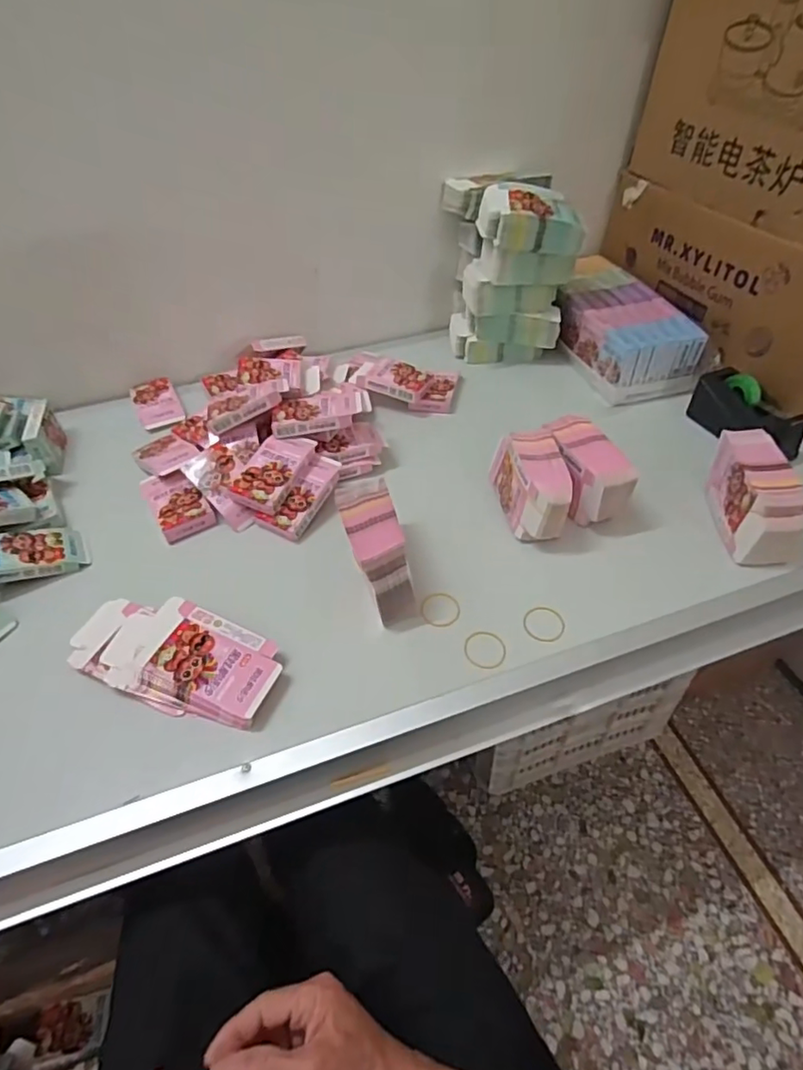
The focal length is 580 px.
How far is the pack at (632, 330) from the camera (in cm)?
96.7
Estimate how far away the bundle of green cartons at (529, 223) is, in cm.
84.4
